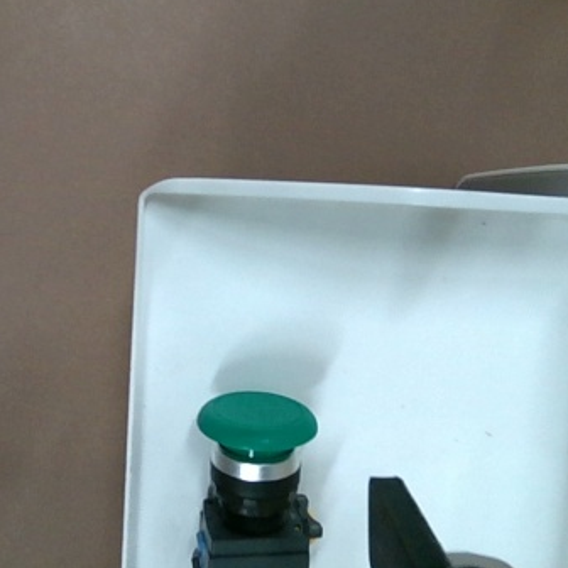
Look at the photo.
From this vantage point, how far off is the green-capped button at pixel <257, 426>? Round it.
Approx. 23 cm.
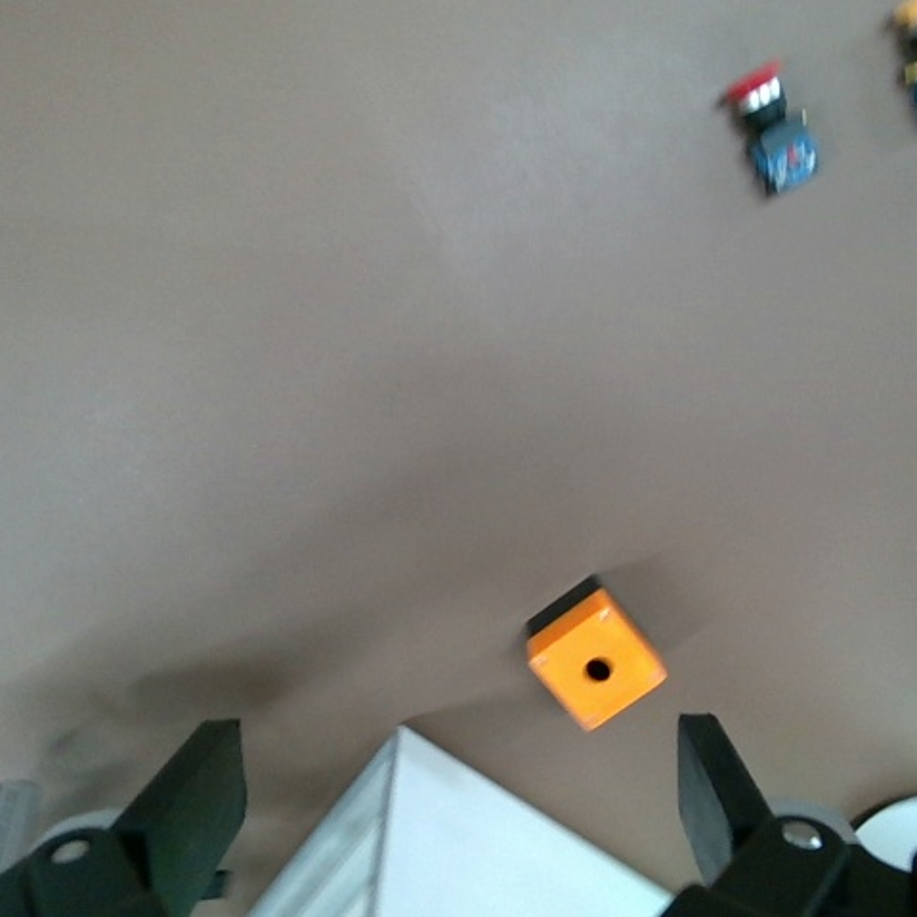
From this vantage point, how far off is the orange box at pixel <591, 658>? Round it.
Approx. 55 cm.
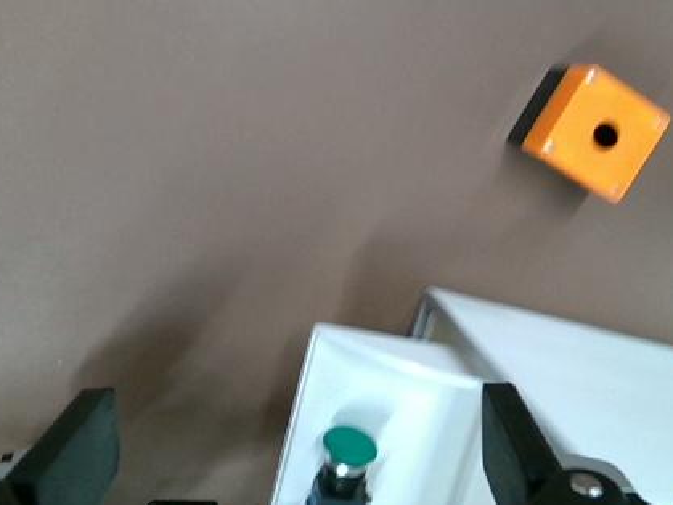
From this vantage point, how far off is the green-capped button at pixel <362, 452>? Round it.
Approx. 40 cm.
